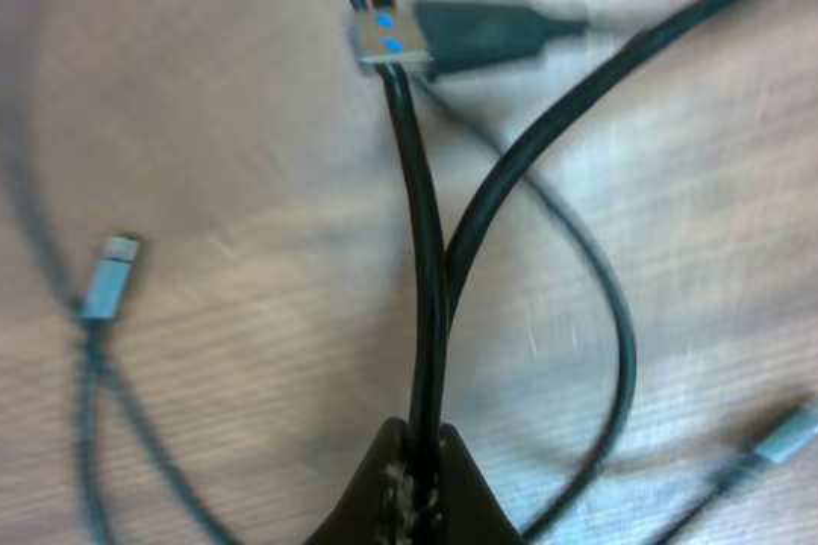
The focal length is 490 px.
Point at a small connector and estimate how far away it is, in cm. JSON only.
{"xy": [112, 273], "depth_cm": 16.2}
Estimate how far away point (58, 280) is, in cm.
16.5
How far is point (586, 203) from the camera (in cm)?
14.6
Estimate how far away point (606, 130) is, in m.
0.14
